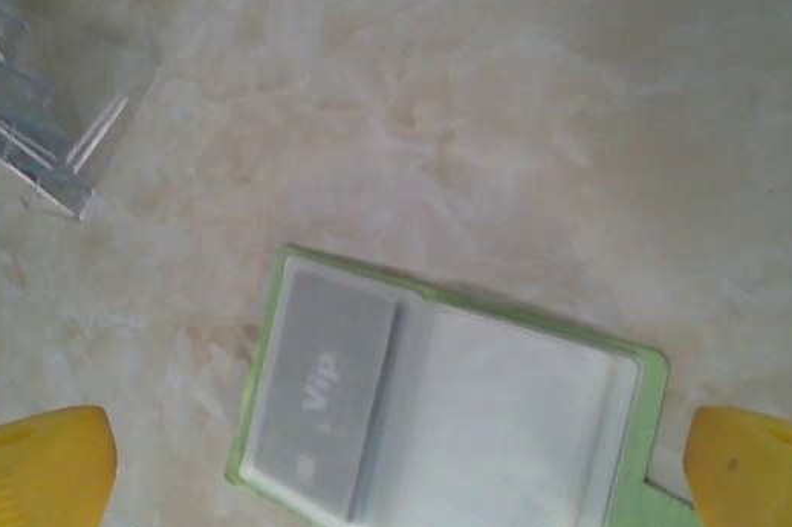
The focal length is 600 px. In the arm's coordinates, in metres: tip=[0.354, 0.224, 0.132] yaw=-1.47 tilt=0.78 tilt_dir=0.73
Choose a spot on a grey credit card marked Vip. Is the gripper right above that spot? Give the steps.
Grey credit card marked Vip: pixel (338, 323)
Going straight down, the gripper lands at: (581, 368)
Gap right in the image ≈ -0.092 m
Gap up in the image ≈ 0.013 m
Image right, in the arm's axes = (cos(yaw), sin(yaw)) = (cos(-1.47), sin(-1.47)) = (0.101, -0.995)
Image up, in the arm's axes = (-sin(yaw), cos(yaw)) = (0.995, 0.101)
Move = gap right × image right + gap up × image up = -0.092 × (0.101, -0.995) + 0.013 × (0.995, 0.101) = (0.004, 0.093) m
Goal = tip + move = (0.354, 0.224) + (0.004, 0.093) = (0.358, 0.317) m
Length of the move = √(0.004² + 0.093²) = 0.093 m
Lined up (within 0.02 m)? 0.093 ≥ 0.02, so no
